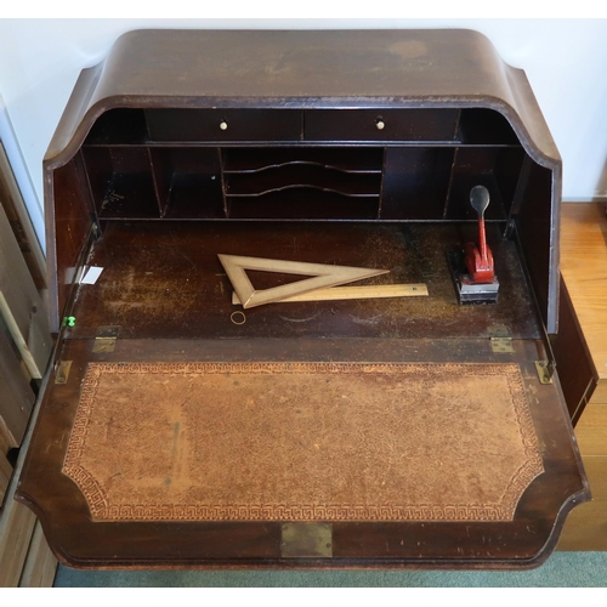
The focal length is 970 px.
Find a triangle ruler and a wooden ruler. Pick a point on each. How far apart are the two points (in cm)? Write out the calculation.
Triangle ruler: at (287, 267), depth ≈ 154.3 cm
Wooden ruler: at (353, 293), depth ≈ 151.0 cm
Difference in the image plane ≈ 11.3 cm
Depth difference = 154.3 - 151.0 = 3.3 cm
Total distance = √(difference in the image plane² + depth difference²) = √(11.3² + 3.3²) = 11.8 cm
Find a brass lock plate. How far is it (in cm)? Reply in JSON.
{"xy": [306, 540], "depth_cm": 126.9}
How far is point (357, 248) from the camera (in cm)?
158.7
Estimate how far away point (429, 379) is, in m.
1.409
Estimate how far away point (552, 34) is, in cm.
156.3
